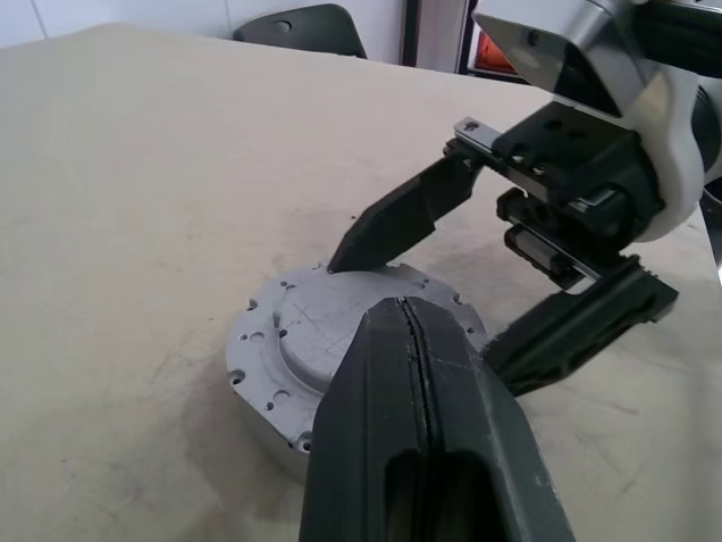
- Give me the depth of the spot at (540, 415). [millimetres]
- Looks like 171mm.
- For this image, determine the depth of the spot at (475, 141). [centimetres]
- Roughly 17.1cm from the viewpoint.
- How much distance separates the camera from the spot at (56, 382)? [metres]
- Depth: 0.177m.
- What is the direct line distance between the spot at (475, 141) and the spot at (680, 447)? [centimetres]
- Roughly 13.6cm.
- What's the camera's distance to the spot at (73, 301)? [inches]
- 8.3in.
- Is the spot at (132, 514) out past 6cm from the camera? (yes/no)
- Yes
